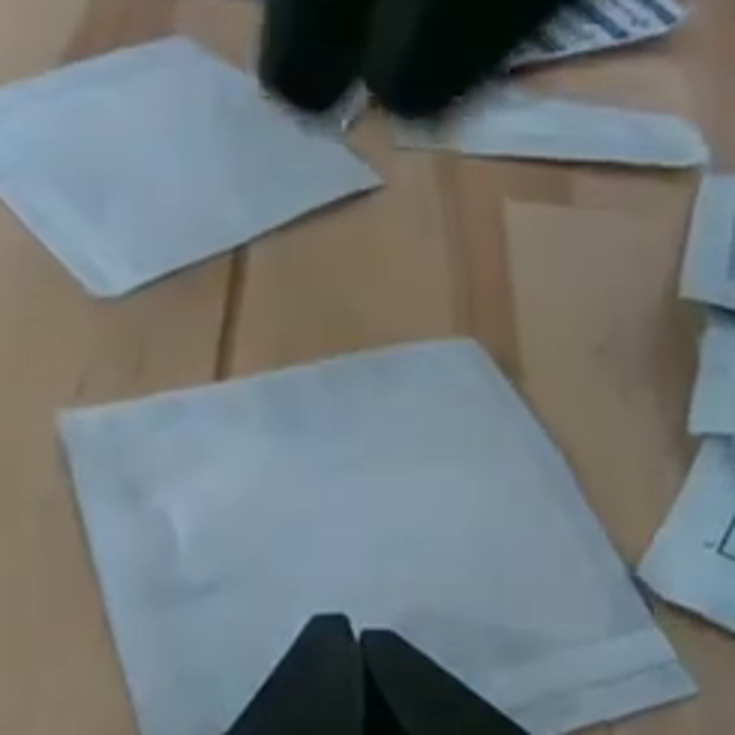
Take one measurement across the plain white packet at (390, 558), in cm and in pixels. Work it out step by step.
True size ≈ 6.5 cm
Edges: (109, 614), (595, 518)
Size in the image = √((595 - 109)² + (614 - 518)²) = 495 px
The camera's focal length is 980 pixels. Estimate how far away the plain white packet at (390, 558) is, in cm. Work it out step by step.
Depth = focal length · true size / size in the image = 980 · 6.5 / 495 = 12.9 cm
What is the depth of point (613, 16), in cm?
21.9
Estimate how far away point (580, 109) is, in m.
0.19
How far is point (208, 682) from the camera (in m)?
0.11
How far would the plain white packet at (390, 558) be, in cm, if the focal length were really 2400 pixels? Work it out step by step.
Depth = focal length · true size / size in the image = 2400 · 6.5 / 495 = 31.5 cm
